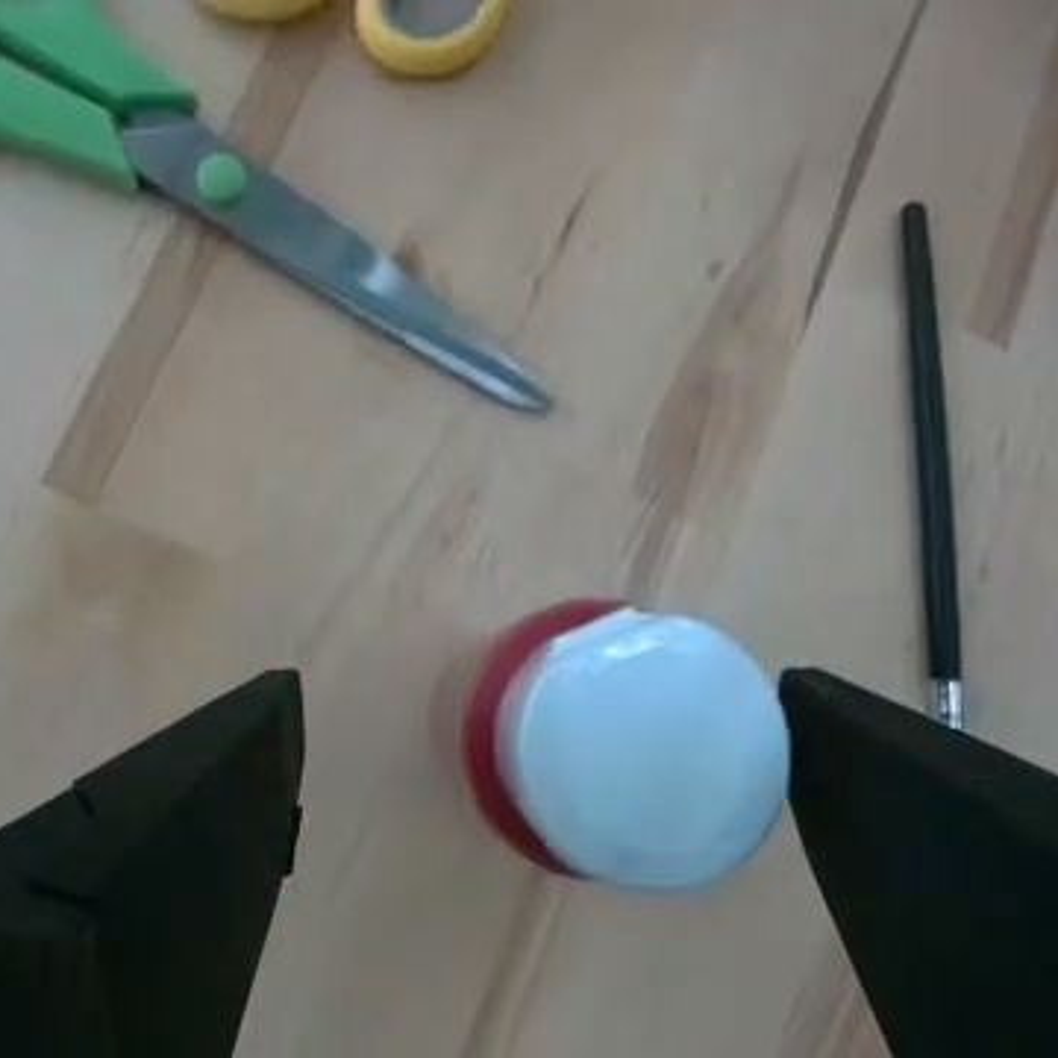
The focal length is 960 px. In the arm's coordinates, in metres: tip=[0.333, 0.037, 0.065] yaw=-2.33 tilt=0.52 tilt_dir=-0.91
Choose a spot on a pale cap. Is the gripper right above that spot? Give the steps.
Pale cap: at (645, 747)
Where the gripper would land: (549, 705)
Gap right in the image ~ 0.008 m
Gap up in the image ~ -0.004 m
Image right, in the arm's axes = (cos(yaw), sin(yaw)) = (cos(-2.33), sin(-2.33)) = (-0.688, -0.725)
Image up, in the arm's axes = (-sin(yaw), cos(yaw)) = (0.725, -0.688)
Move = gap right * image right + gap up * image up = 0.008 * (-0.688, -0.725) + (-0.004) * (0.725, -0.688) = (-0.008, -0.003) m
Goal = tip + move = (0.333, 0.037) + (-0.008, -0.003) = (0.325, 0.034) m
Length of the move = sqrt((-0.008)**2 + (-0.003)**2) = 0.009 m
Lined up (within 0.02 m)? 0.009 < 0.02, so yes
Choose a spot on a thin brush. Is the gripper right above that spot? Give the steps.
Thin brush: at (930, 442)
Where the gripper would land: (549, 705)
Gap right in the image ~ 0.098 m
Gap up in the image ~ 0.055 m
Image right, in the arm's axes = (cos(yaw), sin(yaw)) = (cos(-2.33), sin(-2.33)) = (-0.688, -0.725)
Image up, in the arm's axes = (-sin(yaw), cos(yaw)) = (0.725, -0.688)
Move = gap right * image right + gap up * image up = 0.098 * (-0.688, -0.725) + 0.055 * (0.725, -0.688) = (-0.028, -0.109) m
Goal = tip + move = (0.333, 0.037) + (-0.028, -0.109) = (0.305, -0.072) m
Length of the move = sqrt((-0.028)**2 + (-0.109)**2) = 0.113 m
Lined up (within 0.02 m)? 0.113 >= 0.02, so no
